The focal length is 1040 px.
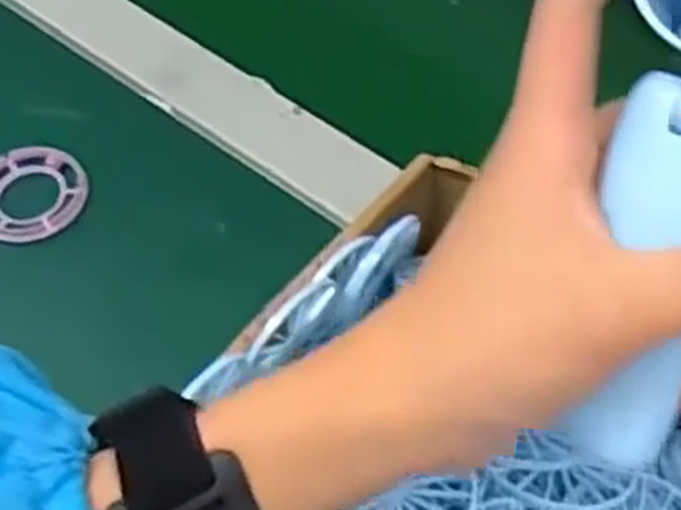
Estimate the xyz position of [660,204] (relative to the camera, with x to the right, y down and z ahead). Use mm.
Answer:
(80, -13, 256)

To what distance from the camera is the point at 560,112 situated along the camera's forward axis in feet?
0.845

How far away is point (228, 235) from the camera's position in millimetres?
477

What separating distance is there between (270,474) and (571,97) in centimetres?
11.9

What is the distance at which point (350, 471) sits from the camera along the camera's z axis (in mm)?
261

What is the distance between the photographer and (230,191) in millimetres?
488

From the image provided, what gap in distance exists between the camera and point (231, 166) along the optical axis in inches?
19.53

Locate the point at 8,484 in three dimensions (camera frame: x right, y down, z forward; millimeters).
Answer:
(-78, 53, 258)

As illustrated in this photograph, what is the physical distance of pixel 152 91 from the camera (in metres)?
0.528

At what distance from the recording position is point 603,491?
1.088 ft

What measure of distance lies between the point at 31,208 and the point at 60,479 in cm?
25.9

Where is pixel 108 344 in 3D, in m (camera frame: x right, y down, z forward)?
(-0.099, 0.037, 0.458)

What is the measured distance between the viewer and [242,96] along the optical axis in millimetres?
523

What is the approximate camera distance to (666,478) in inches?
13.52
